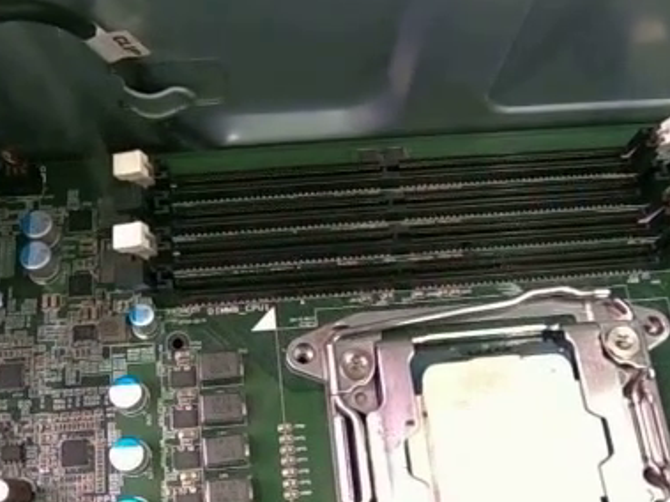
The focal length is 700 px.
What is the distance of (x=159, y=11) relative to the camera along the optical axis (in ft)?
0.523

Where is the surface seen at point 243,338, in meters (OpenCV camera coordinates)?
(-0.024, 0.023, 0.183)

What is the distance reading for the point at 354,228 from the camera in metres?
0.197

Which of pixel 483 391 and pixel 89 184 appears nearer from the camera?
pixel 483 391

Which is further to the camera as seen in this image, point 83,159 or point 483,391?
point 83,159

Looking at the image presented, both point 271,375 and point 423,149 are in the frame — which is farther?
point 423,149

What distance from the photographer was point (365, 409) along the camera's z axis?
175mm

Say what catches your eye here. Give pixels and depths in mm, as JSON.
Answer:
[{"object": "motherboard", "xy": [39, 403], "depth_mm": 172}, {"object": "cpu", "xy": [511, 449], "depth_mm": 171}]

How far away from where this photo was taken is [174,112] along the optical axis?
0.621 feet

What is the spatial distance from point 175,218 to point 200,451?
0.062 metres

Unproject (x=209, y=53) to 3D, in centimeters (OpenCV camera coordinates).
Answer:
(-3.1, -4.8, 17.5)

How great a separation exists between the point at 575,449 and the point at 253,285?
0.091 m

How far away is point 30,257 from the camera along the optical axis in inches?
7.00

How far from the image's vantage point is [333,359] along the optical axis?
179 mm

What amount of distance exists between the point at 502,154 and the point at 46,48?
0.127 m

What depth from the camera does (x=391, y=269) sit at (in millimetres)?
193

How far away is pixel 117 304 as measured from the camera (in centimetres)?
18.3

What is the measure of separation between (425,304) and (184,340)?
6.5 centimetres
